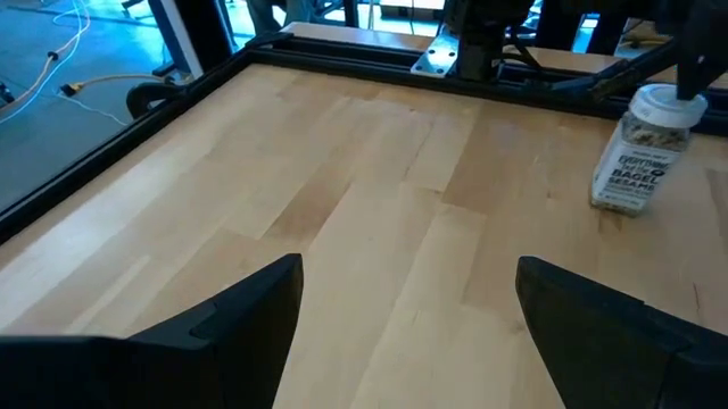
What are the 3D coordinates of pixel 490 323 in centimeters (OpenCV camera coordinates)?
(9.1, 8.5, 27.2)

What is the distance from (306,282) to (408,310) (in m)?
0.088

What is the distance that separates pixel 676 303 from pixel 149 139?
1.885 feet

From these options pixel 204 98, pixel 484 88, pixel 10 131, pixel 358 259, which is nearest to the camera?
pixel 358 259

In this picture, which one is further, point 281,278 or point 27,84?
point 27,84

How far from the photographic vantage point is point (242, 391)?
0.070m

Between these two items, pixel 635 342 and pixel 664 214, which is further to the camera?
pixel 664 214

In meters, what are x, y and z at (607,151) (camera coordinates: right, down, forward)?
(0.207, -0.049, 0.314)

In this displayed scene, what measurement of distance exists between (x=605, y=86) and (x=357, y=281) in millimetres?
360

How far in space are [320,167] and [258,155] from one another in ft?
0.268

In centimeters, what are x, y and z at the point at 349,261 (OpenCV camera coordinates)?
(-1.5, 4.6, 31.9)

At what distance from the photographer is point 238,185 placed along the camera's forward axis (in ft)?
1.310

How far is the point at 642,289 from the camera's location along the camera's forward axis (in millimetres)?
283

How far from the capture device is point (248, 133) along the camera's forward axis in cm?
46.7

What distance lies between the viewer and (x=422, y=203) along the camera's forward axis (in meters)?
0.362

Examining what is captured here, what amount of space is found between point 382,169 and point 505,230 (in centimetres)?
14.2

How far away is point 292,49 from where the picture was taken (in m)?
0.626

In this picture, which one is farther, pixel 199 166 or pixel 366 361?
pixel 199 166

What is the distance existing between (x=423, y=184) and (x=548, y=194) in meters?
0.122

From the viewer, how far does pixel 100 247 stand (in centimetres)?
35.1

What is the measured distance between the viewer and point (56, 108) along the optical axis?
2.434 meters

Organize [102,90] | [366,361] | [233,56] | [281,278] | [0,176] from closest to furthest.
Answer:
[281,278], [366,361], [233,56], [0,176], [102,90]

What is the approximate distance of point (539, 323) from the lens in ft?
0.304
